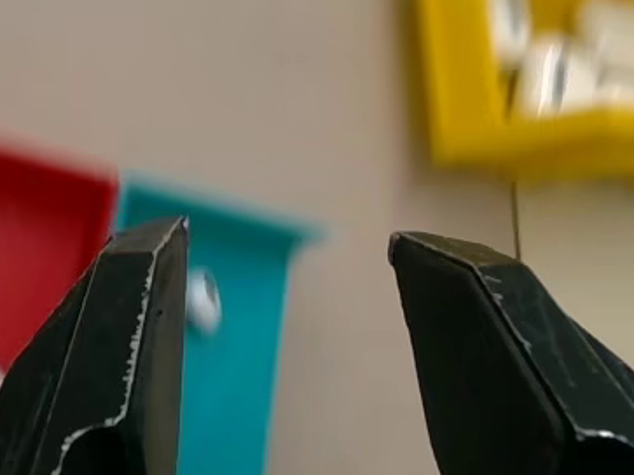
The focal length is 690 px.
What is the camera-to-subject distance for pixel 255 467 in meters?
0.223

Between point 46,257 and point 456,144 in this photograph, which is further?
point 456,144

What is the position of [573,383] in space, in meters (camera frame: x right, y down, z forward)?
(0.023, 0.013, 0.066)

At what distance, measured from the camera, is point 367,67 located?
0.946 ft

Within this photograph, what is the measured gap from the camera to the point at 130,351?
0.209 feet

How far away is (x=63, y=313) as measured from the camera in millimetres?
69

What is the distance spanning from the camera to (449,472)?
0.084m

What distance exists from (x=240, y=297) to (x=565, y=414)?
17.3cm

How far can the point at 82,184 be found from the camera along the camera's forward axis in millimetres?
195

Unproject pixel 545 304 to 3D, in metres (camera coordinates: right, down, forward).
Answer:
(0.023, 0.007, 0.074)

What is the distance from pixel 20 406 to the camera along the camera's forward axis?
0.061 m

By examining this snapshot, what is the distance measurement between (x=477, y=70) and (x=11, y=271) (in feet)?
0.587

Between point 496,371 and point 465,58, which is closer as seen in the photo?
point 496,371

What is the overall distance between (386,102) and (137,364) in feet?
0.790

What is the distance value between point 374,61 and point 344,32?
18 millimetres

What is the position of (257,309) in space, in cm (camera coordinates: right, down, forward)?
(-2.0, 2.4, 23.3)

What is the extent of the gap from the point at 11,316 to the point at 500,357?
166 mm

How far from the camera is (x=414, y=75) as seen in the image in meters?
0.300

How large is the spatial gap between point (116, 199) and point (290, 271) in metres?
0.075

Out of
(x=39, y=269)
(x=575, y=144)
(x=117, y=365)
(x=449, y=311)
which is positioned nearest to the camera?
(x=117, y=365)

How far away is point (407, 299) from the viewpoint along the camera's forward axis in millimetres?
99

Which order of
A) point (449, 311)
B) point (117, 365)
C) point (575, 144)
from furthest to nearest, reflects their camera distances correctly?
1. point (575, 144)
2. point (449, 311)
3. point (117, 365)

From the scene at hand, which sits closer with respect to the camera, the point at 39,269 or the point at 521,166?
the point at 39,269
